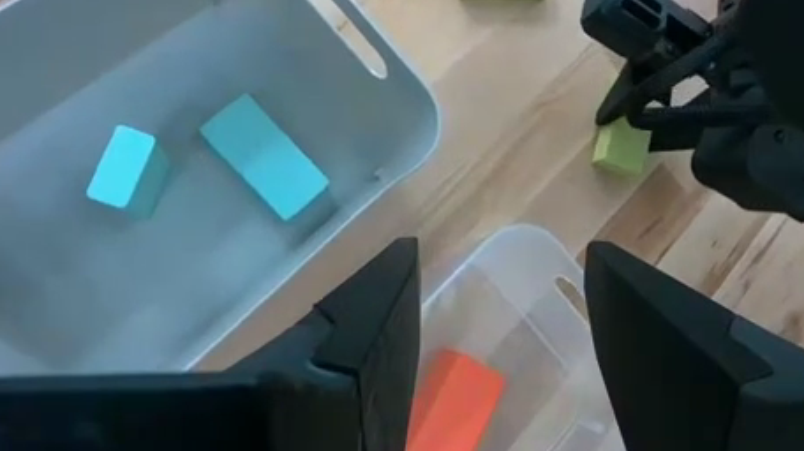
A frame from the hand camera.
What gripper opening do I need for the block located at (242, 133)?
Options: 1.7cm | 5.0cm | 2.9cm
2.9cm
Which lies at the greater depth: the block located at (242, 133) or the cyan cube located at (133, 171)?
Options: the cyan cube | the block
the block
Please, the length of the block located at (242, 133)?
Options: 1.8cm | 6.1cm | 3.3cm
6.1cm
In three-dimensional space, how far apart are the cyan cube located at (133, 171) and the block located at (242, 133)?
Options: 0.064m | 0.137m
0.064m
